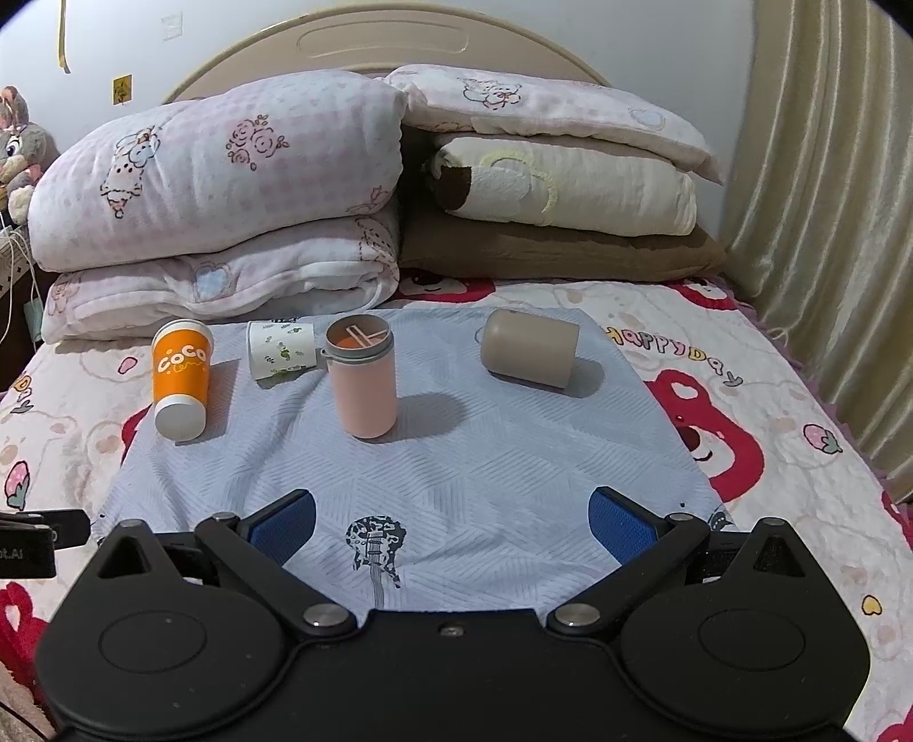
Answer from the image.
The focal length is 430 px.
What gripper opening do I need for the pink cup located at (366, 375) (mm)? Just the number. 57
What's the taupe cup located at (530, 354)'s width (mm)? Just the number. 78
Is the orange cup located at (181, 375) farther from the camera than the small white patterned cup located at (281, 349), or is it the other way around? small white patterned cup
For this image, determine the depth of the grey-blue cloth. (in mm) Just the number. 392
